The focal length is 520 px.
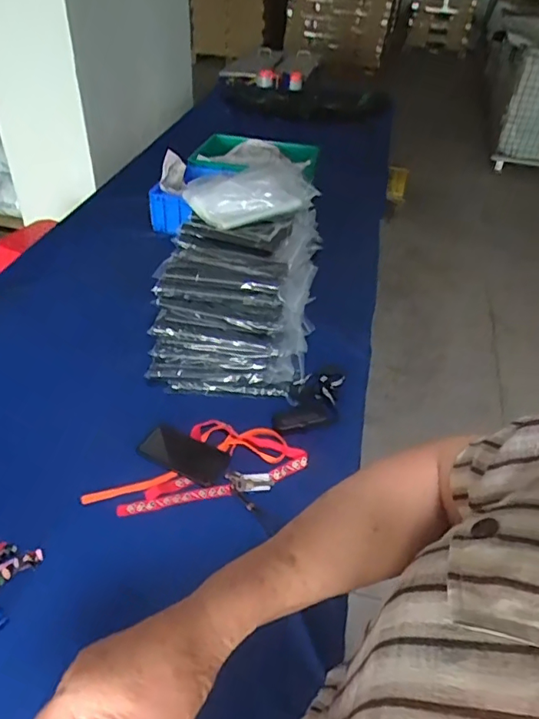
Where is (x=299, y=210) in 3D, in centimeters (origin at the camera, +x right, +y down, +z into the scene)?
(8.2, -41.6, 146.0)

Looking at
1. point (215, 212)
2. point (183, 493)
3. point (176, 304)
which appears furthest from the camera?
point (215, 212)

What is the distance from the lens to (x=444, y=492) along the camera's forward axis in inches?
15.62

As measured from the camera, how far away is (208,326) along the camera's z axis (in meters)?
1.094

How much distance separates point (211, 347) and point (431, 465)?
0.736 metres

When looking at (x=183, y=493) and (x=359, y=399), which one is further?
(x=359, y=399)

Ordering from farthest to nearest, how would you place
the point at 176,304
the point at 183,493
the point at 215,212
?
the point at 215,212
the point at 176,304
the point at 183,493

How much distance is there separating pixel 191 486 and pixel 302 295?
49.3 cm

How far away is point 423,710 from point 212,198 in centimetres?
132.1

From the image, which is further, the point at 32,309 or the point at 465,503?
the point at 32,309

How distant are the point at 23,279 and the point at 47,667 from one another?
737 millimetres

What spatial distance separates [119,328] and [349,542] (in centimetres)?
85.0

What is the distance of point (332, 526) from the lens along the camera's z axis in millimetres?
376

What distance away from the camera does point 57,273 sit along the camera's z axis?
3.592 ft

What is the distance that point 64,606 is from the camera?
75.3 centimetres

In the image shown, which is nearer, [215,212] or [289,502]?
[289,502]

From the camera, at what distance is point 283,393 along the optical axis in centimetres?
112.7

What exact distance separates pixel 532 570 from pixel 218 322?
92.1 centimetres

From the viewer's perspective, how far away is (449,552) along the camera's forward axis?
0.243 m

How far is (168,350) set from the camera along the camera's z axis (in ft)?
3.643

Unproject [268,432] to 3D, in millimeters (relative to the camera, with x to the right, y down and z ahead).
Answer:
(-2, 145, 1036)

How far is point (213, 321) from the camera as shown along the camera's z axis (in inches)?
43.03

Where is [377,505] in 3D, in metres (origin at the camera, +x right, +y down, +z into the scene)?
(0.081, 0.110, 0.395)
